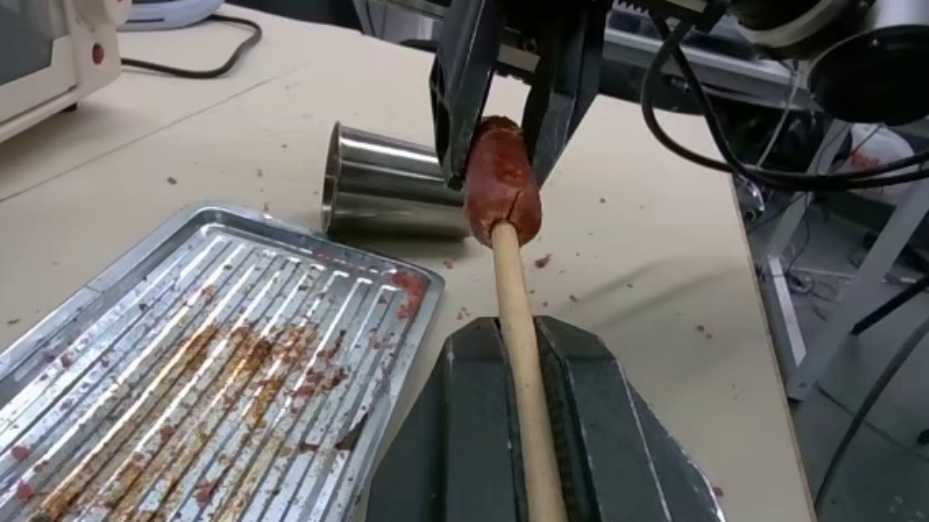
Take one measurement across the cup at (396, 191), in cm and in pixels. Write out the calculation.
Physical size ≈ 5.0 cm
Endpoints: (395, 231), (399, 139)
Size in the image = √((399 - 395)² + (231 - 139)²) = 92 px
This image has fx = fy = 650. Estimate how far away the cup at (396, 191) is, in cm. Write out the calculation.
Distance from the camera = focal length · physical size / size in the image = 650 · 5.0 / 92 = 35.3 cm
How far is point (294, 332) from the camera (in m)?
0.280
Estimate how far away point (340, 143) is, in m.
0.334
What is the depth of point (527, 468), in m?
0.069
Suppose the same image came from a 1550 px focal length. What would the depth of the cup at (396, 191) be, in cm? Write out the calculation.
Distance from the camera = focal length · physical size / size in the image = 1550 · 5.0 / 92 = 84.2 cm
